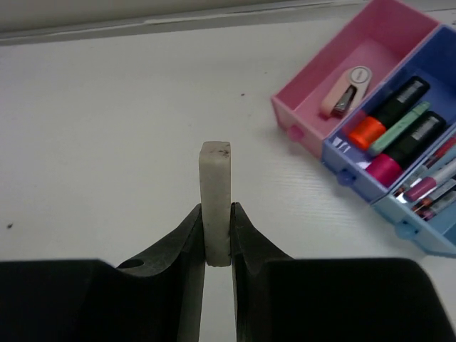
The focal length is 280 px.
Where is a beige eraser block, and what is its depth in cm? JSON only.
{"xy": [216, 152], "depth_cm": 11.0}
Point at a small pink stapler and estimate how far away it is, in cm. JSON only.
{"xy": [345, 95], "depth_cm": 32.9}
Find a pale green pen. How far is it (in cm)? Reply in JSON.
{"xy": [383, 142], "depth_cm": 29.9}
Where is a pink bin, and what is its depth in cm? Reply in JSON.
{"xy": [388, 28], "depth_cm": 32.2}
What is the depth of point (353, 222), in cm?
31.6
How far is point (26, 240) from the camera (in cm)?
43.1
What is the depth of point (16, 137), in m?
0.491
